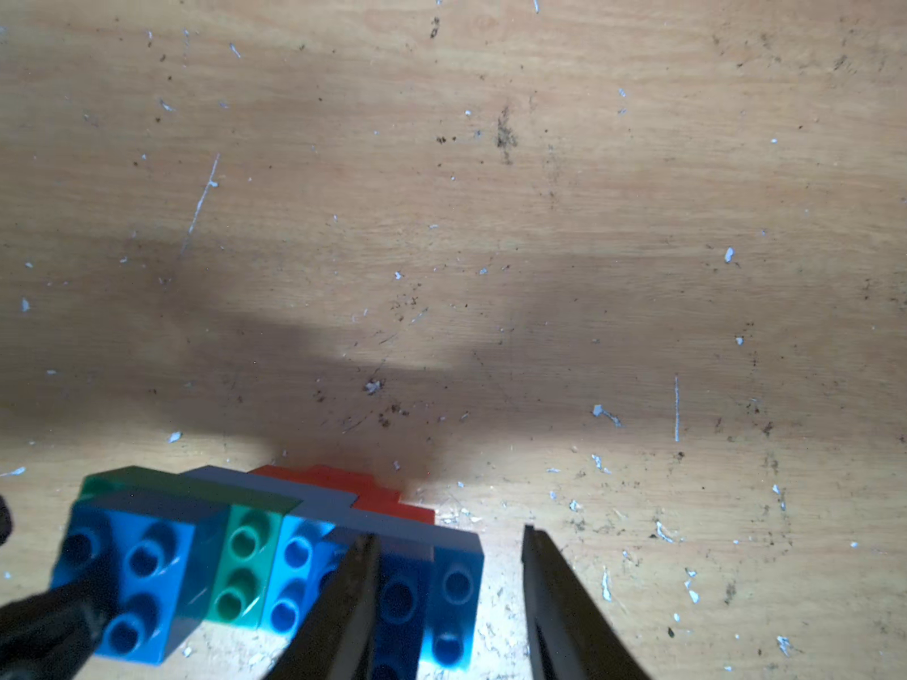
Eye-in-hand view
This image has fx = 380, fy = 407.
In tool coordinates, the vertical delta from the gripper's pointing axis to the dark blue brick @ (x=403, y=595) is 6 mm down.
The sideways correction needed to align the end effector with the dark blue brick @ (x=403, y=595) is 9 mm to the left.
